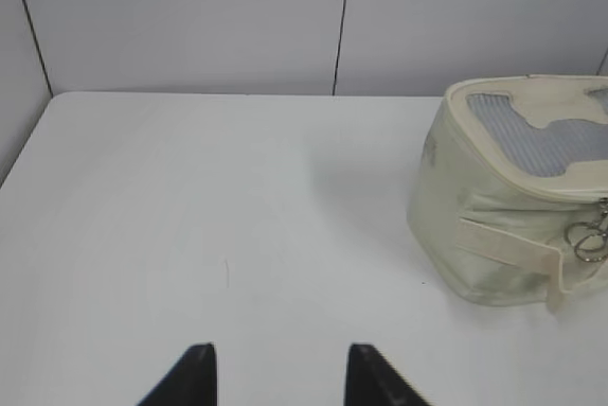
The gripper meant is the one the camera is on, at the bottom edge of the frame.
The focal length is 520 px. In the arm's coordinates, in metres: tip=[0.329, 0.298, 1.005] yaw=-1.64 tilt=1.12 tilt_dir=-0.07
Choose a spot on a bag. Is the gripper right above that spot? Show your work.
Bag: at (514, 196)
Going straight down, the gripper lands: below the picture
Error right in the picture ≈ 0.177 m
Error up in the picture ≈ 0.233 m
Picture right, in the arm's axes = (cos(yaw), sin(yaw)) = (cos(-1.64), sin(-1.64)) = (-0.069, -0.998)
Picture up, in the arm's axes = (-sin(yaw), cos(yaw)) = (0.998, -0.069)
Move = error right × picture right + error up × picture up = 0.177 × (-0.069, -0.998) + 0.233 × (0.998, -0.069) = (0.220, -0.193) m
New position = tip + move = (0.329, 0.298) + (0.220, -0.193) = (0.549, 0.105) m
Distance to move = √(0.220² + (-0.193)²) = 0.293 m
Lined up (within 0.02 m)? 0.293 ≥ 0.02, so no
